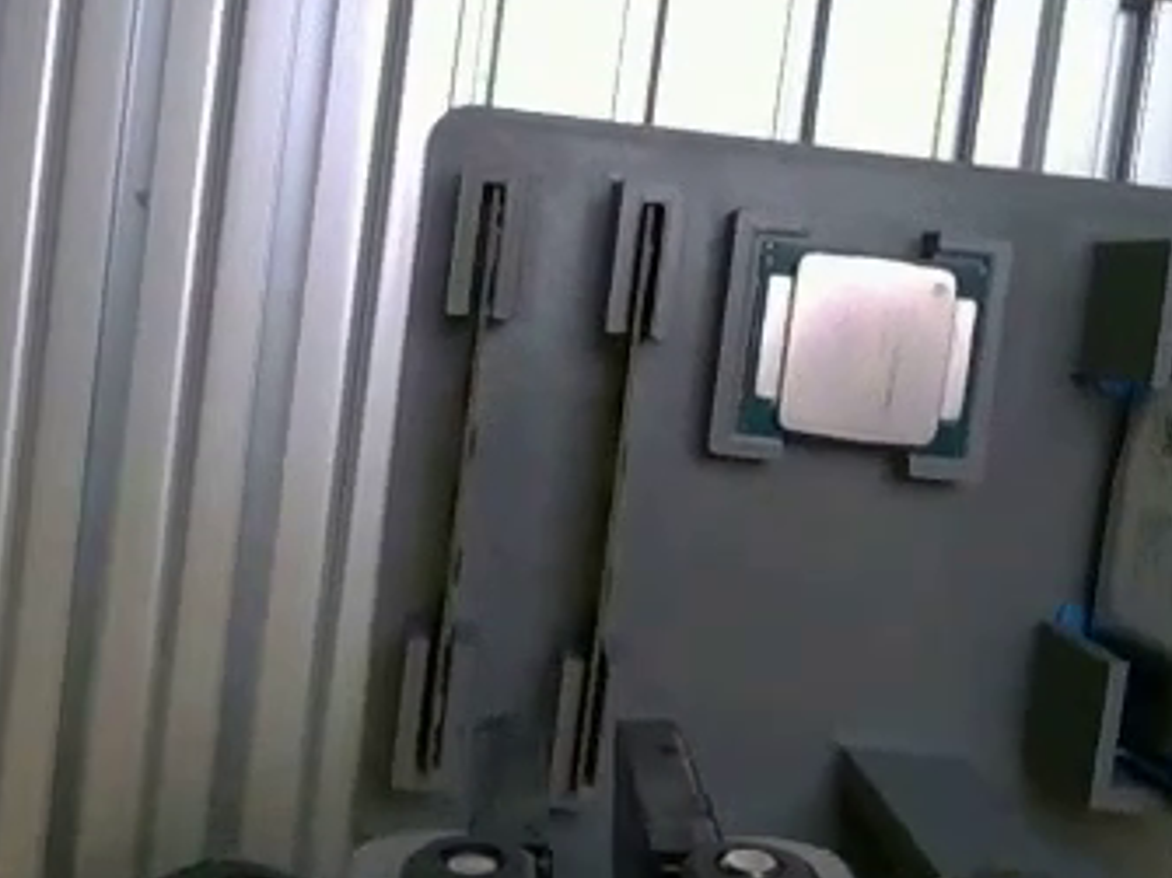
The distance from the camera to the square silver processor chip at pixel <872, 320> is 32 centimetres.
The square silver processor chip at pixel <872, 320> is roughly 4 centimetres across.
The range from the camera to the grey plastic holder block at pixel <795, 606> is 34 centimetres.
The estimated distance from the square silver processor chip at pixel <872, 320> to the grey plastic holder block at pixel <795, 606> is 7 centimetres.
